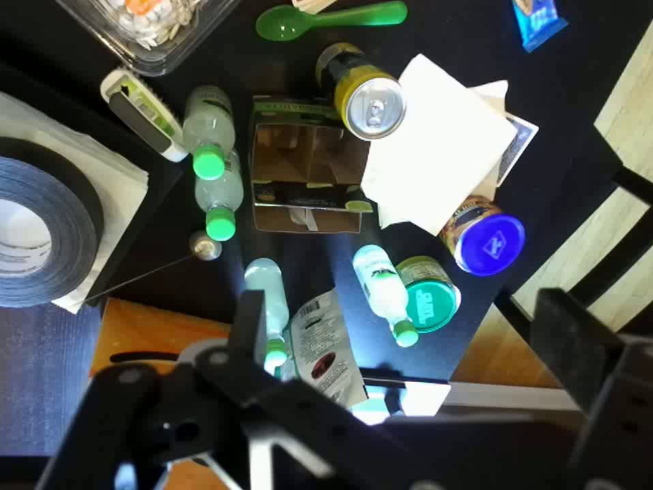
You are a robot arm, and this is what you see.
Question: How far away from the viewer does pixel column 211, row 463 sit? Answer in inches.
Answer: Estimated at 4.4 in.

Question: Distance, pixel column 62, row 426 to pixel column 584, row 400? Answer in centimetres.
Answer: ~83.5 cm

